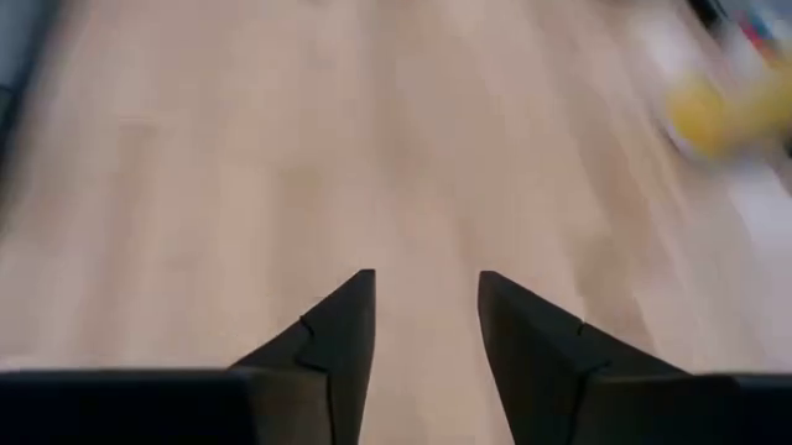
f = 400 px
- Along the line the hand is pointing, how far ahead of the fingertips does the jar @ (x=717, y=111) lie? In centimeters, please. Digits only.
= 27.8
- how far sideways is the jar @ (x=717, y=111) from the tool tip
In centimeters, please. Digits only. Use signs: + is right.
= 28.1
